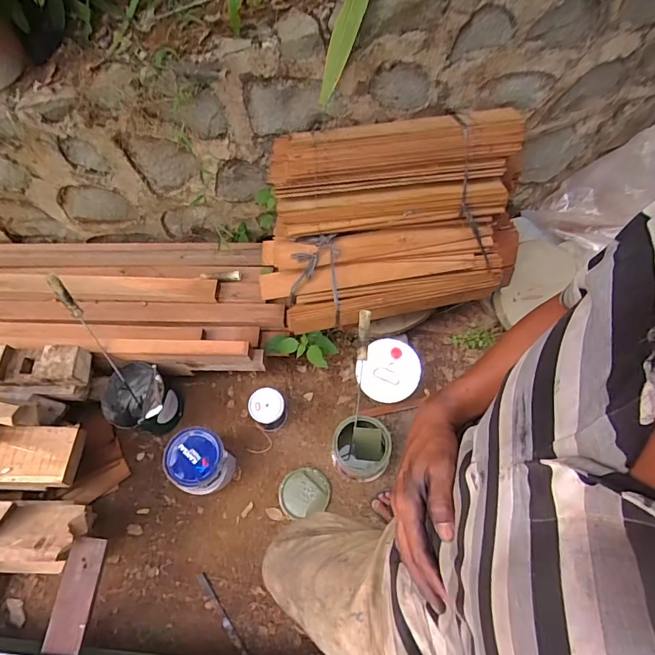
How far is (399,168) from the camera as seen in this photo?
1191 millimetres

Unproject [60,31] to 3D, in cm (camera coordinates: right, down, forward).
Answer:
(-71.9, -79.7, 120.5)

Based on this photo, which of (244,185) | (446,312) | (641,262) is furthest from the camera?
(446,312)

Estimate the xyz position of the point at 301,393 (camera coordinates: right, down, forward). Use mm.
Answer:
(-90, 226, 1530)

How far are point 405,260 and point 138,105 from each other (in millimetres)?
807

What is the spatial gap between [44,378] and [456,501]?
1233mm

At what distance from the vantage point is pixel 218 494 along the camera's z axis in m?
1.40

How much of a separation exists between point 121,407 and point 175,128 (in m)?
0.89

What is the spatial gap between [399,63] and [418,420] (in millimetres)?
1071

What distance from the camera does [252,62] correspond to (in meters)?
1.08

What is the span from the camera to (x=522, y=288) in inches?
62.70

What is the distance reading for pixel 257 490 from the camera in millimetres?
1406

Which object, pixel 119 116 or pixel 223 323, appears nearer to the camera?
pixel 119 116

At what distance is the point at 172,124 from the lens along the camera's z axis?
1.19 m

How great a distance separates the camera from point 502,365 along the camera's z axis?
1.569 feet

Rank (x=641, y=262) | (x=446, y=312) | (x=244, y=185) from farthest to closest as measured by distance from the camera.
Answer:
(x=446, y=312), (x=244, y=185), (x=641, y=262)

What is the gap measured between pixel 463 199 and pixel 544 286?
57.1cm

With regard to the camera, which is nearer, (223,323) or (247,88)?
(247,88)

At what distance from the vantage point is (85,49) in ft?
3.83

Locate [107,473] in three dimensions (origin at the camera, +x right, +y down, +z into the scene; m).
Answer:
(-0.690, 0.459, 1.406)

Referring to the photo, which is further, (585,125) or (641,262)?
(585,125)

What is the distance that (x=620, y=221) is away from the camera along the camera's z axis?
1.62m

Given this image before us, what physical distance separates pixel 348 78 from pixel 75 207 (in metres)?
0.97
